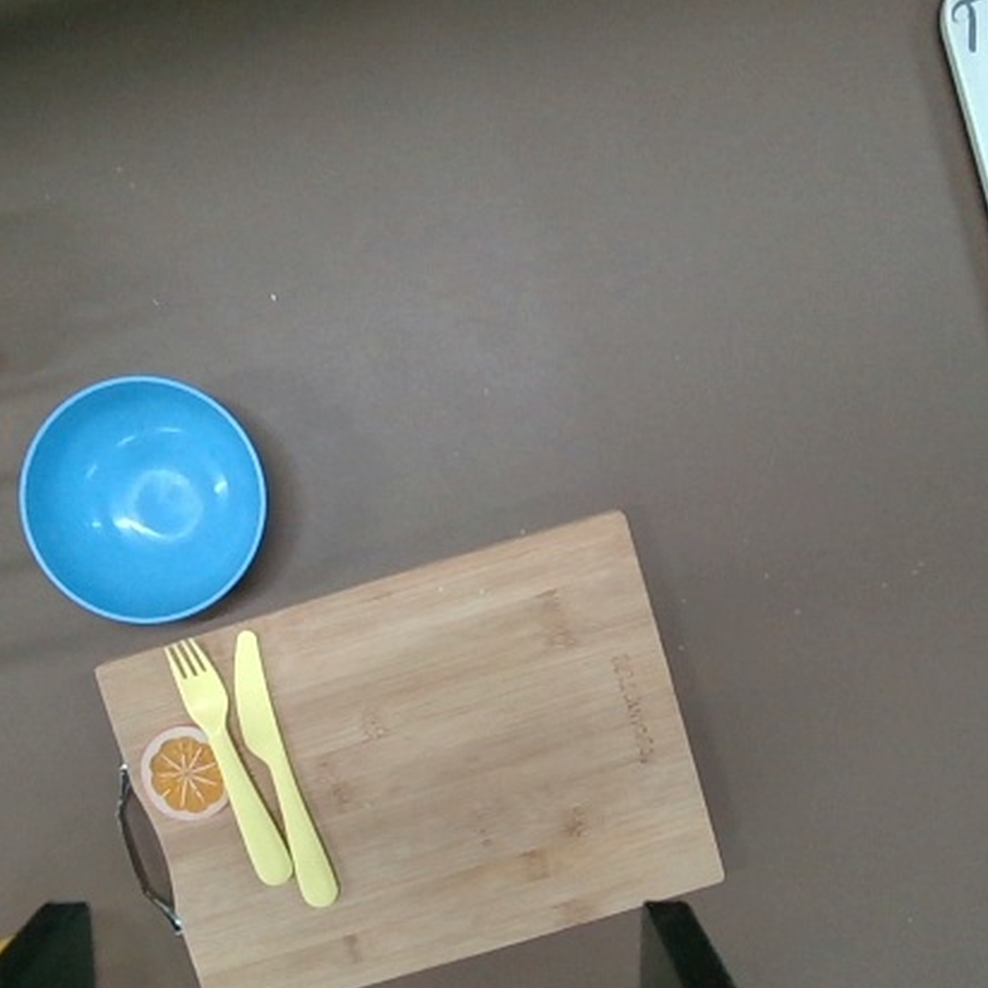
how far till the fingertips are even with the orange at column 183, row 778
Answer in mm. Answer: 381 mm
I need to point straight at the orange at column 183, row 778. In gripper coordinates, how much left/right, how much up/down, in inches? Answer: left: 5.3 in, down: 3.7 in
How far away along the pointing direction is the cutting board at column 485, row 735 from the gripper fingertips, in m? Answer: 0.386 m
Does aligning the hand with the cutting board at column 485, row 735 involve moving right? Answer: yep
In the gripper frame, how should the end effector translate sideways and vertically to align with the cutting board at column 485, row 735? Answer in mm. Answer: right: 44 mm, down: 69 mm
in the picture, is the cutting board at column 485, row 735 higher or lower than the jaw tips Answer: higher
